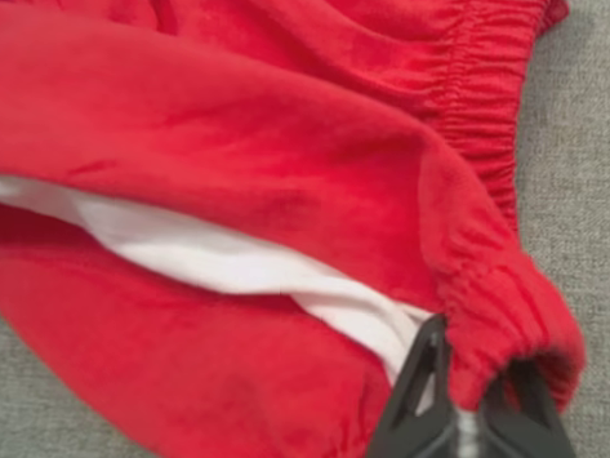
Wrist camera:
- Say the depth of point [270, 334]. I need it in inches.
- approximately 5.3 in
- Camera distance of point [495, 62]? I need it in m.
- approximately 0.146 m
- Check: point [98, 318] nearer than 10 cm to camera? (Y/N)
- N
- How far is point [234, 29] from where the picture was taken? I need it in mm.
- approximately 172 mm
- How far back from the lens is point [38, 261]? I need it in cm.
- approximately 16.1 cm
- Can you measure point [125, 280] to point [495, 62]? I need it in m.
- approximately 0.098 m
